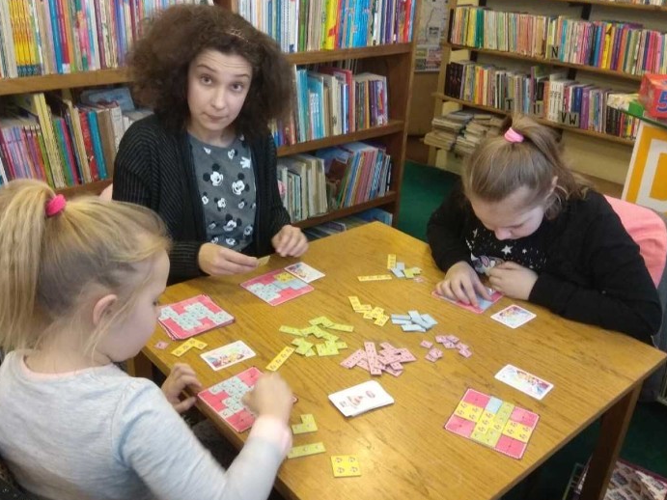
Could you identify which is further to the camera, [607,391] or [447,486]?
[607,391]

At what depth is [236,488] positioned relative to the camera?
3.14ft

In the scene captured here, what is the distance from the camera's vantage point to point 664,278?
173cm

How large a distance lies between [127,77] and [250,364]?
4.50 ft

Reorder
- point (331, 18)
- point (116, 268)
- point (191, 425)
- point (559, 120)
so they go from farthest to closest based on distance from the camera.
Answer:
point (559, 120) > point (331, 18) > point (191, 425) > point (116, 268)

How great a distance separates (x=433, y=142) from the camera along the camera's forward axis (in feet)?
16.6

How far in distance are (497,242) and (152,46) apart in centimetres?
116

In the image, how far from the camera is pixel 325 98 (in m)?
3.15

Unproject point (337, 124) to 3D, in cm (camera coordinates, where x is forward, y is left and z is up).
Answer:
(326, -2, 66)

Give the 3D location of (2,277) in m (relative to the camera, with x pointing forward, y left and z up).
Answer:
(0.89, 0.48, -0.04)

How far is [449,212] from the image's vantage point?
191 cm

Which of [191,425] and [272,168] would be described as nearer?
[191,425]

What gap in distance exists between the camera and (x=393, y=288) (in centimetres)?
166

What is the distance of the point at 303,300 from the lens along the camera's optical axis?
5.14ft

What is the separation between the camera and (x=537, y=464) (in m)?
1.12

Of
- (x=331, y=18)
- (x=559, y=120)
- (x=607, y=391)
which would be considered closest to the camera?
(x=607, y=391)

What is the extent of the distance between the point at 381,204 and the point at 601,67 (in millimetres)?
1730

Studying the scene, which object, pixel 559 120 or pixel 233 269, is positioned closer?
pixel 233 269

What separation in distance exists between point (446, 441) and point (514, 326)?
0.48m

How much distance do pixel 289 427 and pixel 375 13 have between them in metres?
2.56

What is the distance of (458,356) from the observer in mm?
1384

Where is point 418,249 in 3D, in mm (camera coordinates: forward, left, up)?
(1890, -258, 1)

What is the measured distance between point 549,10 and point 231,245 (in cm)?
352
